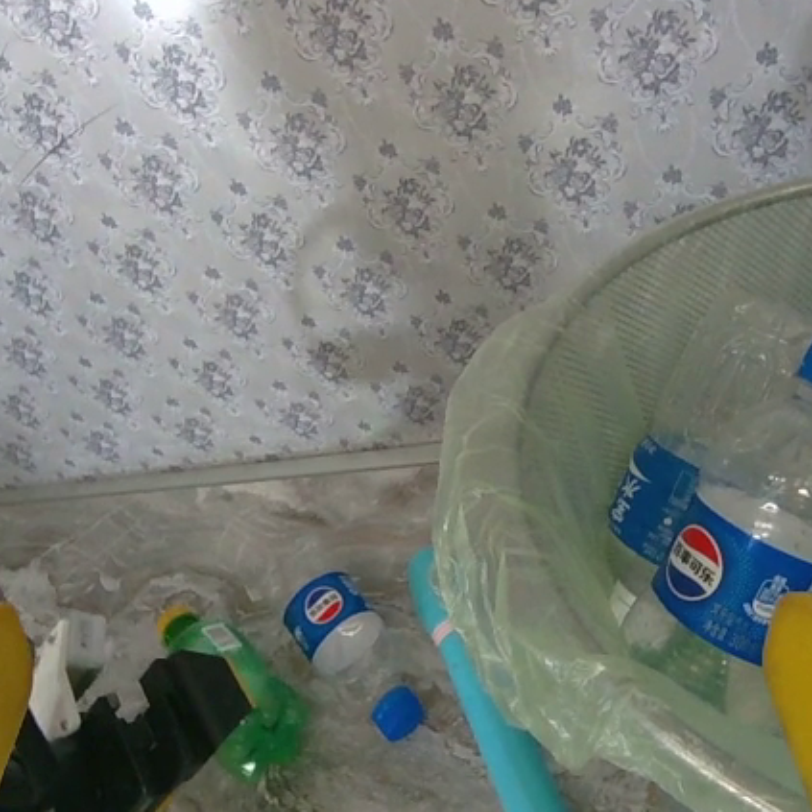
**Going by the photo, to move the green bottle at (265, 740) to where the teal tube is, would you go right or left?**
right

**in this photo, which way does the blue-capped bottle at (342, 638) have to slide to end up at the teal tube: right or left?**
right

**If you start at the blue-capped bottle at (342, 638) and move toward the teal tube in the picture, do you go down or up?**
down

